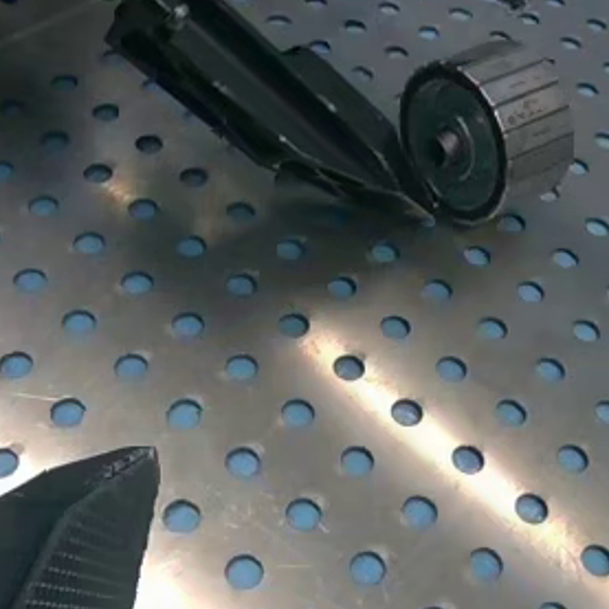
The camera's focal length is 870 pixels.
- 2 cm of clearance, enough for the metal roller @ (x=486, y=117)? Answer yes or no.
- No.
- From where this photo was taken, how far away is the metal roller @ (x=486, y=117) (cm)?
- Around 21.3 cm.
